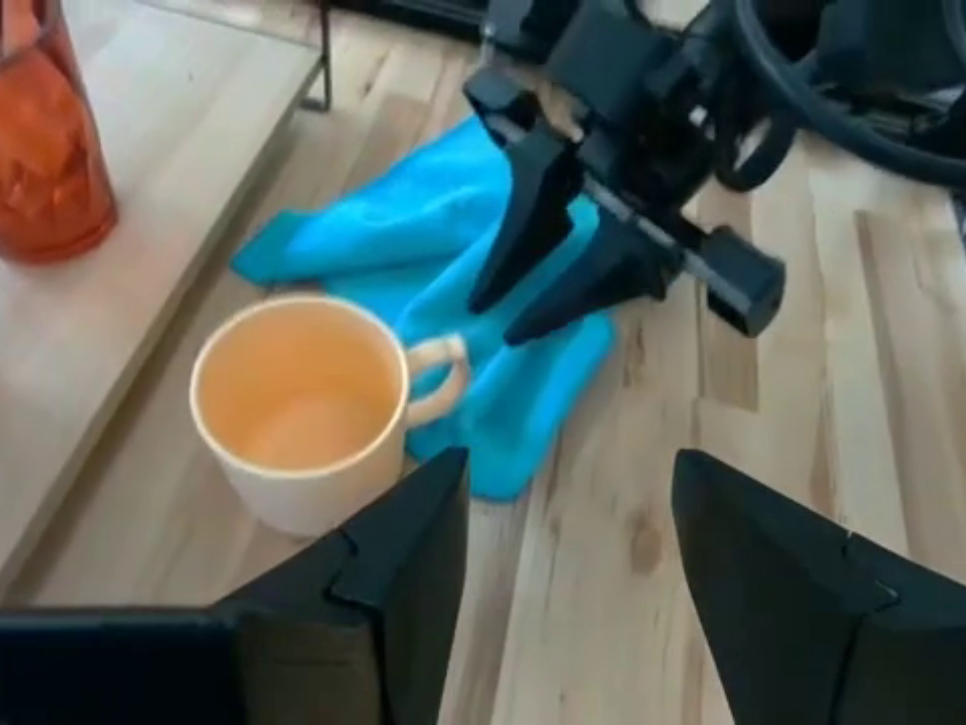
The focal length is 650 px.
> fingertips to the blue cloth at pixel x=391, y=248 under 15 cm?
no
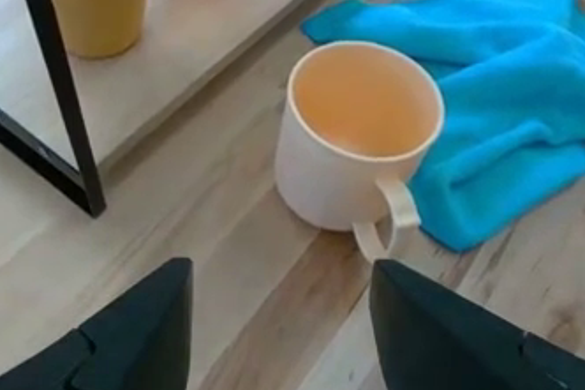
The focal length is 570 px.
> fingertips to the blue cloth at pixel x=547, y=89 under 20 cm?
no
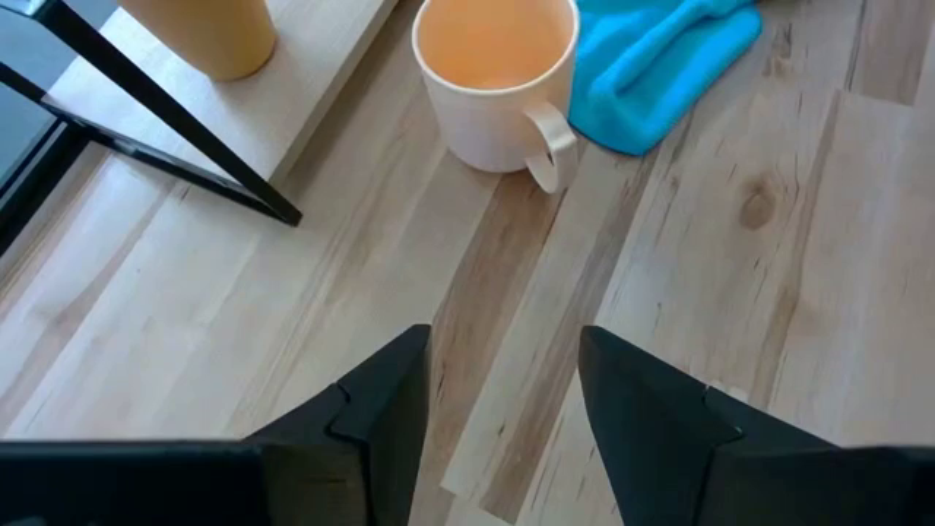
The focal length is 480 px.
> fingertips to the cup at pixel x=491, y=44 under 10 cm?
no
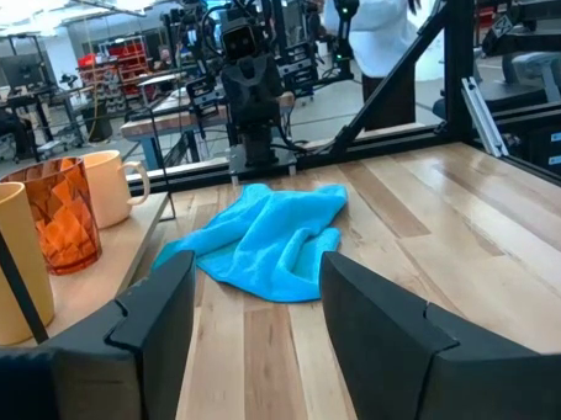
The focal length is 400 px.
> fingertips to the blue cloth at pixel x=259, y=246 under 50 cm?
yes
